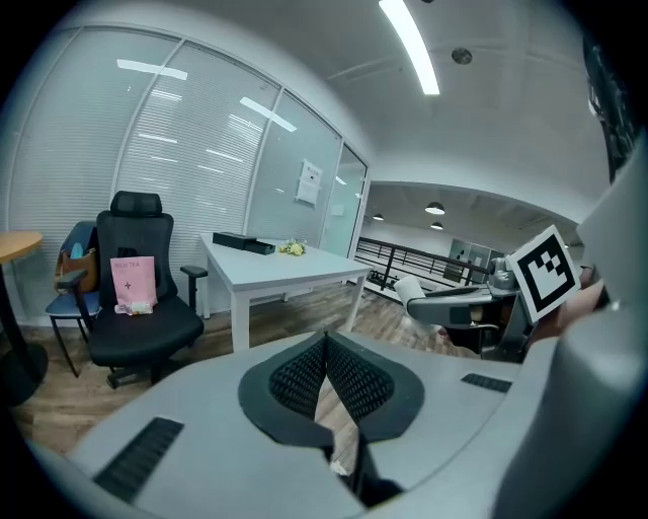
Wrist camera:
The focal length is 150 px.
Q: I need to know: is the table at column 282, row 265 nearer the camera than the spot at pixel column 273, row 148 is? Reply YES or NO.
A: YES
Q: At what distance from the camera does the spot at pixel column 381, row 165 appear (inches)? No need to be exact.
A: 115 in from the camera.
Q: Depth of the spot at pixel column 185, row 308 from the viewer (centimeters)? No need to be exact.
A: It's roughly 62 cm from the lens.
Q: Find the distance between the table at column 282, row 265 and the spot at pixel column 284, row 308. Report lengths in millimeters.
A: Straight line: 1181 mm.
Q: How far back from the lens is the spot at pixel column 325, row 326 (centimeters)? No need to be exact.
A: 156 cm or so.
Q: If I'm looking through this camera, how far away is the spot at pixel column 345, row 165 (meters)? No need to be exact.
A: It's 2.38 m away.
